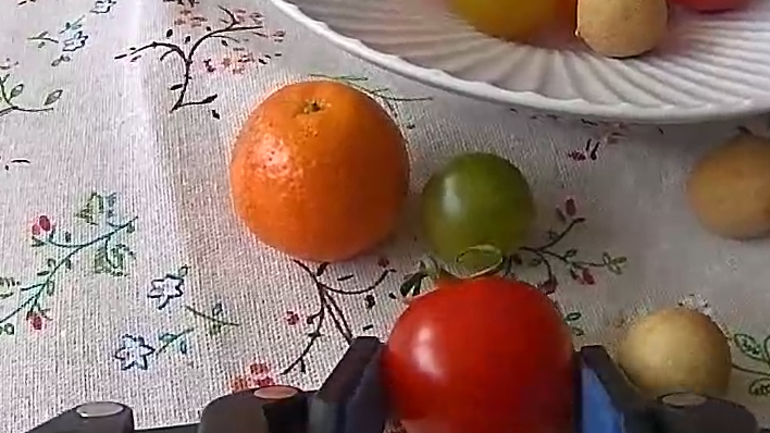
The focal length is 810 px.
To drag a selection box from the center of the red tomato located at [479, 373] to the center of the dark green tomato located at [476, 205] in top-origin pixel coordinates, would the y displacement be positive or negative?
Negative.
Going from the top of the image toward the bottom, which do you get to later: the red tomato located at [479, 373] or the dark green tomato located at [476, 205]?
The red tomato.
